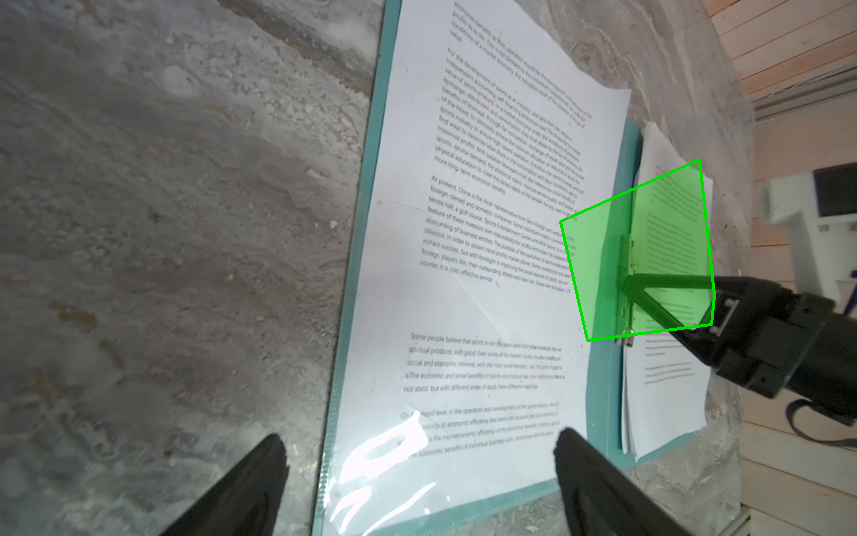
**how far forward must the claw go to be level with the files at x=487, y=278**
The files at x=487, y=278 are 0.106 meters ahead.

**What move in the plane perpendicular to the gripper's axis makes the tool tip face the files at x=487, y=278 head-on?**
That's 0.044 meters to the right and 0.001 meters up.

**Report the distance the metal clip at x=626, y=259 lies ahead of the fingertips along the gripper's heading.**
Approximately 0.192 meters.

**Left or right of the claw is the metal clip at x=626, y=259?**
Right, no doubt.

